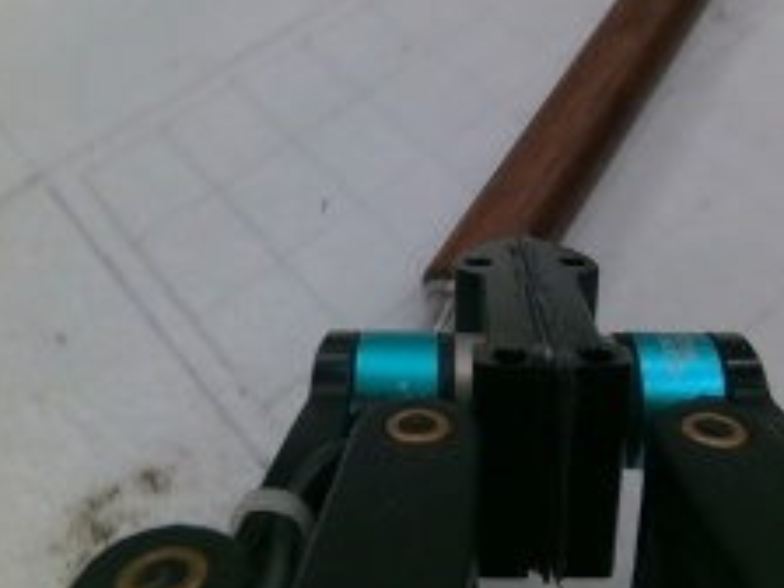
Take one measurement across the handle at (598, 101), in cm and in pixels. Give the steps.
True span ~ 1.7 cm
Edge pixels: (564, 77), (633, 125)
Span in pixels = sqrt((633 - 564)**2 + (125 - 77)**2) = 84 px
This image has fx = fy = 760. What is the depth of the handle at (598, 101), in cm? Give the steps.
Distance = focal length * true span / span in pixels = 760 * 1.7 / 84 = 15.4 cm
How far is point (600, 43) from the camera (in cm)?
15.8
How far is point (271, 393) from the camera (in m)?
0.133
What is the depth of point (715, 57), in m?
0.172
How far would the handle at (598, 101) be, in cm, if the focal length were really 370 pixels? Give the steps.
Distance = focal length * true span / span in pixels = 370 * 1.7 / 84 = 7.5 cm
